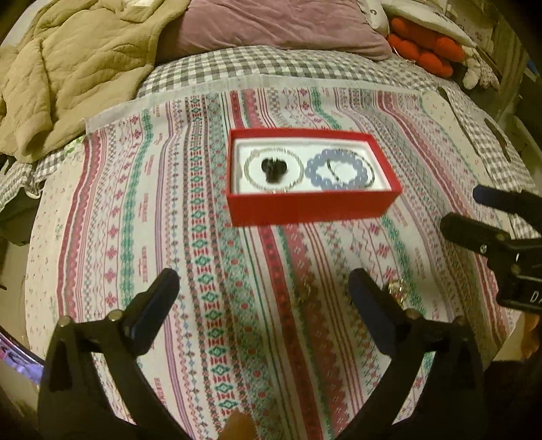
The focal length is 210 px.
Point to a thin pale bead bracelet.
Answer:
(274, 168)

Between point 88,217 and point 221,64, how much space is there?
1.244ft

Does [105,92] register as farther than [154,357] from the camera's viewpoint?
Yes

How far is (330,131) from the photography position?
0.23 metres

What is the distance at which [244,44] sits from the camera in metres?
0.44

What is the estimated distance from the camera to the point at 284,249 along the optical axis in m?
0.21

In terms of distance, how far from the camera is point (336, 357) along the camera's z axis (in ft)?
0.50

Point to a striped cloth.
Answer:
(169,210)

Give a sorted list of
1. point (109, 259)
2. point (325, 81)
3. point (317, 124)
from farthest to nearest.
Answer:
point (325, 81) → point (317, 124) → point (109, 259)

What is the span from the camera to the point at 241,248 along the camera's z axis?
0.674 feet

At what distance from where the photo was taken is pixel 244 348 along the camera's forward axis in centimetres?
15.7

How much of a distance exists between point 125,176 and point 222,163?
147 millimetres

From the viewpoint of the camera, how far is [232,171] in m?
0.20

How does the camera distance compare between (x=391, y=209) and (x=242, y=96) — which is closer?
(x=391, y=209)

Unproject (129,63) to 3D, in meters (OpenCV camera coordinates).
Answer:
(-0.338, -0.383, 0.346)

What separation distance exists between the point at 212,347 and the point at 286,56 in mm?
546

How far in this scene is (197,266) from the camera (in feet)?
0.63

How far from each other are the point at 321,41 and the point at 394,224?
589 mm

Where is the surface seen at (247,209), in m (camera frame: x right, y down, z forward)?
(-0.014, -0.004, 0.189)
